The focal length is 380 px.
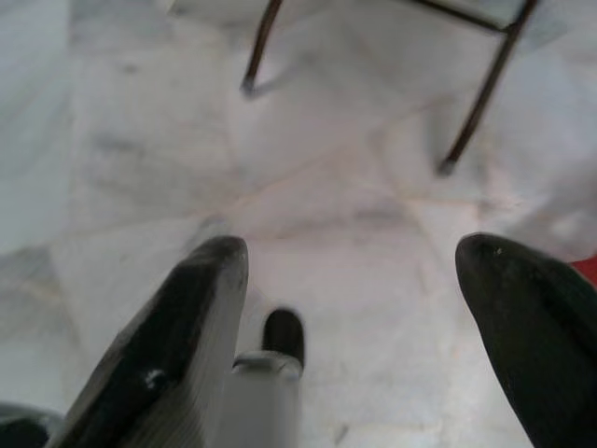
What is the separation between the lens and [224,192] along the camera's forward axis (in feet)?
2.38

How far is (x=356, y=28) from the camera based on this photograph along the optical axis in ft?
2.77

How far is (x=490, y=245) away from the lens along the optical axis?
3.32 inches

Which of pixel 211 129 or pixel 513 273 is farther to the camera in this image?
pixel 211 129

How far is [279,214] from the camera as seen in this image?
0.71 meters

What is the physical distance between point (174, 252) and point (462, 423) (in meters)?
0.57

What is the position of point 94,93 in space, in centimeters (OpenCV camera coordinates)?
(-43.4, -26.7, 81.8)

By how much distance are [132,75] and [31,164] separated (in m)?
0.28

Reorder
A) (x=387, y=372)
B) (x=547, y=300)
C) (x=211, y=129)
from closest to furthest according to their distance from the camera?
(x=547, y=300) < (x=387, y=372) < (x=211, y=129)

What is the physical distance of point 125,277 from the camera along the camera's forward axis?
2.254 feet

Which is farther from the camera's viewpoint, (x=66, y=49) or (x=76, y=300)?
(x=66, y=49)

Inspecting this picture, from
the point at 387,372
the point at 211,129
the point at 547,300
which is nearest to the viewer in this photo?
the point at 547,300

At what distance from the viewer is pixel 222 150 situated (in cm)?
75.7

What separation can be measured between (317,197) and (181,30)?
488 millimetres

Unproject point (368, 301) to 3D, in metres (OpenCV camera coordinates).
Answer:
(0.128, 0.147, 0.667)

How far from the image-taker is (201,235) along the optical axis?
698 mm

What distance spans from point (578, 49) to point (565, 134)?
0.20 metres

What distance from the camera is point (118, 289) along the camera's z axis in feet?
2.24

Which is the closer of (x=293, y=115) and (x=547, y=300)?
(x=547, y=300)

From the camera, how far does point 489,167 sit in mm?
747

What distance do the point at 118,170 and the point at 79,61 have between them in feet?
0.93

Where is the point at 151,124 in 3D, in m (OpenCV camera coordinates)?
(-0.301, -0.194, 0.791)

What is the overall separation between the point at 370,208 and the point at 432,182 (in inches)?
5.30
